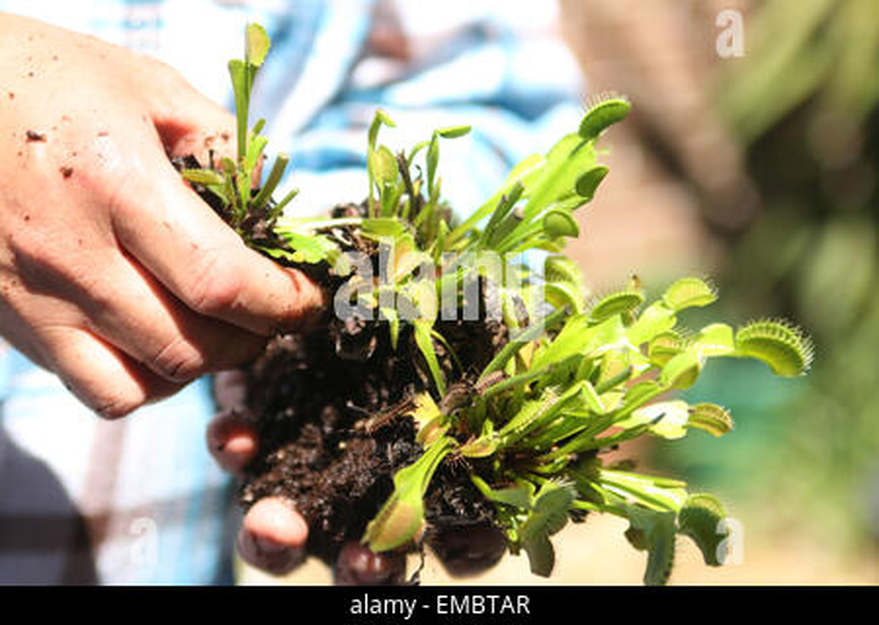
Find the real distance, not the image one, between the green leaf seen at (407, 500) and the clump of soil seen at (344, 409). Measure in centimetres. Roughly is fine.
7 centimetres
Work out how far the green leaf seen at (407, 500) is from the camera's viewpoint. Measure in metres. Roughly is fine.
0.29 metres
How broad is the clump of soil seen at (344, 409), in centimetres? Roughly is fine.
8 centimetres
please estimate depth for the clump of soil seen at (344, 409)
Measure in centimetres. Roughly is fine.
36 centimetres
